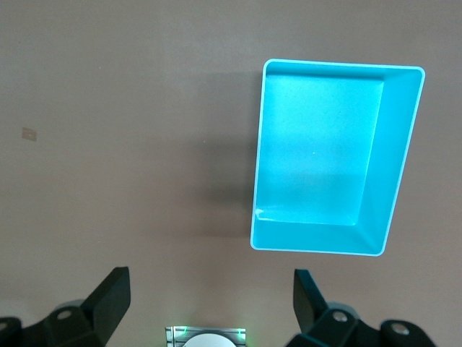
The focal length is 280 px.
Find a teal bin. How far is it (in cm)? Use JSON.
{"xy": [337, 119], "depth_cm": 52.8}
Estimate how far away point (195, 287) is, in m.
0.643
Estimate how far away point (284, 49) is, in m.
0.498
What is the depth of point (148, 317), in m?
0.672
